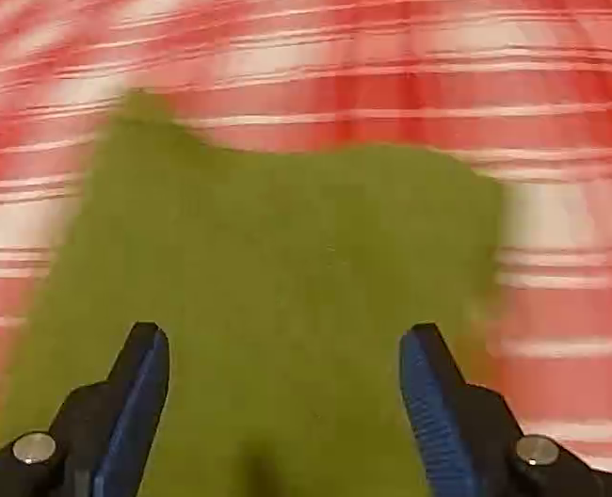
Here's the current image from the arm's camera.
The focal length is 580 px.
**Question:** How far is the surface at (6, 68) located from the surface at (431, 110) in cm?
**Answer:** 47.0

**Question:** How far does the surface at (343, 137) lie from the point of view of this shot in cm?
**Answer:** 33.9

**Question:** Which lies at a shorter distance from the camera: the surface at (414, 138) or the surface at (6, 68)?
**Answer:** surface at (414, 138)

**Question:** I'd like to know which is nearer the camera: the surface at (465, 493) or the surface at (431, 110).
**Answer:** surface at (465, 493)

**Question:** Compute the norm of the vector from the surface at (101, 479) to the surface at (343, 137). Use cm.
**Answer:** 28.6

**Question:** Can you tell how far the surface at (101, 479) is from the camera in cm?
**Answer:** 7.6

